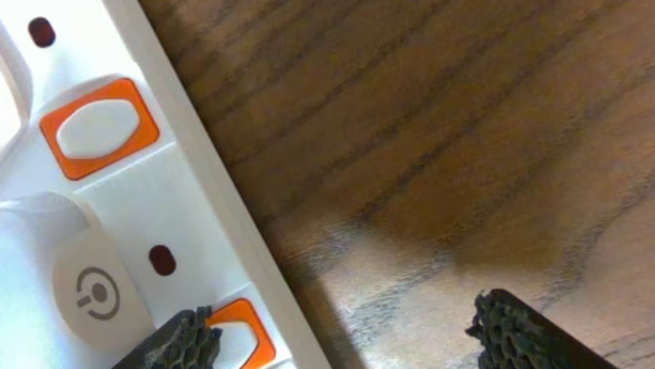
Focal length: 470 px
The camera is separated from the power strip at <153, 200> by 100 millimeters.
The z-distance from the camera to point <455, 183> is 109 millimeters.
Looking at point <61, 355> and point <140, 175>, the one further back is point <140, 175>.
